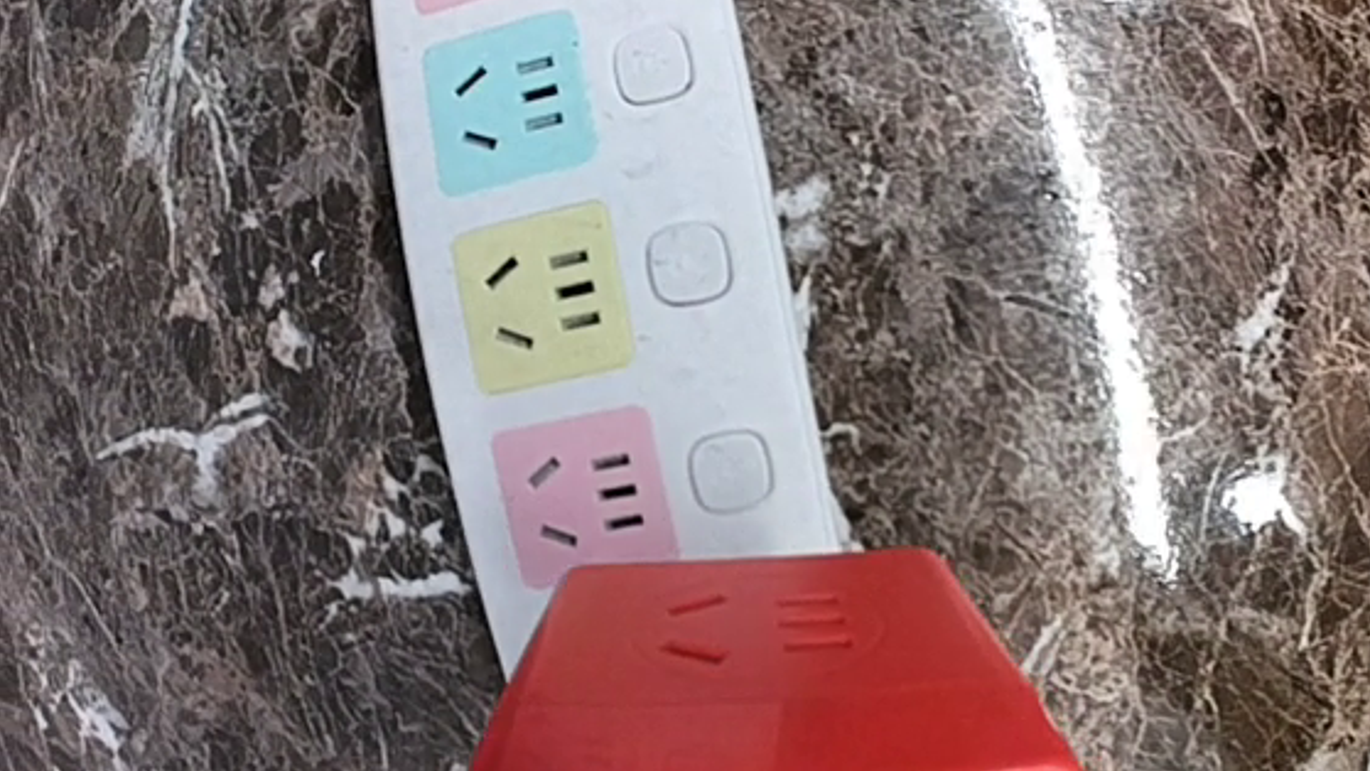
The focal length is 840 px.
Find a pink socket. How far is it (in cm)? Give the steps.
Location: (583, 494)
Edge pixels: (507, 513), (661, 479)
Apparent span = √((661 − 507)² + (513 − 479)²) = 158 px
Physical span ≈ 3.4 cm
Depth = focal length × physical span / apparent span = 840 × 3.4 / 158 = 18.1 cm
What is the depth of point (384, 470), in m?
0.199
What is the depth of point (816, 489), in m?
0.170
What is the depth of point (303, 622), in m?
0.204
